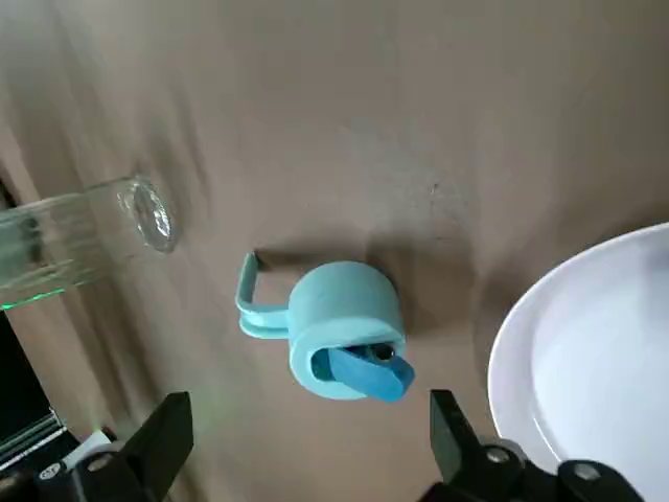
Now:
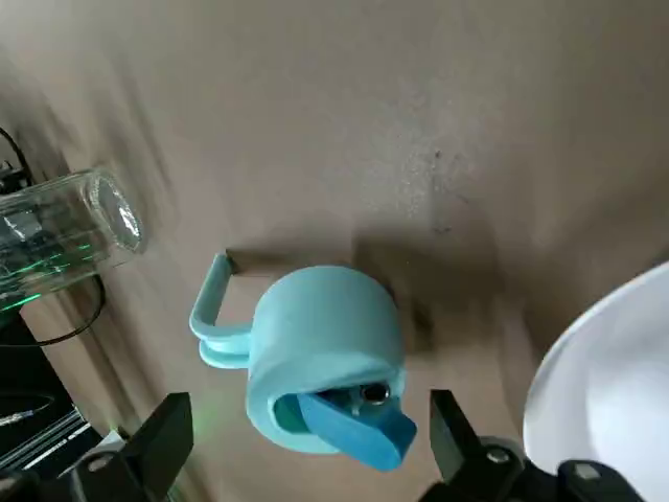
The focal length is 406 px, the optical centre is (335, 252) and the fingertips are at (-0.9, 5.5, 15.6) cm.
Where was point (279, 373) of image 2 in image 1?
[316, 333]
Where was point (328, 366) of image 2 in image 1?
[353, 328]
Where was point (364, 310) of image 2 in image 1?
[377, 292]
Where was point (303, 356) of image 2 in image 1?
[334, 321]
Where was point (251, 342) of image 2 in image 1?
[288, 317]
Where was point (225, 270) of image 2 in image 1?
[254, 266]
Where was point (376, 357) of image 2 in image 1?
[387, 324]
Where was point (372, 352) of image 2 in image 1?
[384, 321]
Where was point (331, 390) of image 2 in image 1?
[354, 346]
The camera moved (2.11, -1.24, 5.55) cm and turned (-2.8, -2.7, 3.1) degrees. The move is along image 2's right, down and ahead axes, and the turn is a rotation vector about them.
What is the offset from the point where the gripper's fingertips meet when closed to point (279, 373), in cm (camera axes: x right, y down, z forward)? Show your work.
Same point in image 1: (316, 333)
Lens distortion: small
With the camera's turn undone = (316, 333) rotated by (2.8, 2.7, -3.1) degrees = (339, 313)
Shift in x = 339 - 279 = 60 px
Pixels from centre = 339 - 335 = 4 px
Depth = (focal length × move right - pixels from centre × move ahead) / shift = (406 × 2.11 - 4 × 5.55) / 60 = (856.66 - 22.2) / 60 = 834.46 / 60 = 13.9 cm
Right of the camera = (x - centre x) × depth / focal length = (279 - 335) × 13.9 / 406 = -1.9 cm
Down from the camera = (y - centre y) × depth / focal length = (373 - 252) × 13.9 / 406 = 4.1 cm
Offset = (right, down, depth) - fingertips = (-1.9, 4.1, 13.9) - (-0.9, 5.5, 15.6) = (-1.0, -1.4, -1.7) cm
If I closed now, would that point be between the fingertips? maybe
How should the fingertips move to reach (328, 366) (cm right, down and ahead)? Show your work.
Same point in image 1: (353, 328)
Lens distortion: small
With the camera's turn undone = (353, 328) rotated by (2.8, 2.7, -3.1) degrees = (376, 306)
Shift in y = 306 - 366 = -60 px
Pixels from centre = 306 - 252 = 54 px
Depth = (focal length × move down - pixels from centre × move ahead) / shift = (406 × (-1.24) - 54 × 5.55) / (-60) = (-503.44 - 299.7) / (-60) = -803.14 / (-60) = 13.4 cm
Right of the camera = (x - centre x) × depth / focal length = (328 - 335) × 13.4 / 406 = -0.2 cm
Down from the camera = (y - centre y) × depth / focal length = (366 - 252) × 13.4 / 406 = 3.8 cm
Offset = (right, down, depth) - fingertips = (-0.2, 3.8, 13.4) - (-0.9, 5.5, 15.6) = (0.7, -1.7, -2.2) cm
If I closed now, would that point be between the fingertips? no
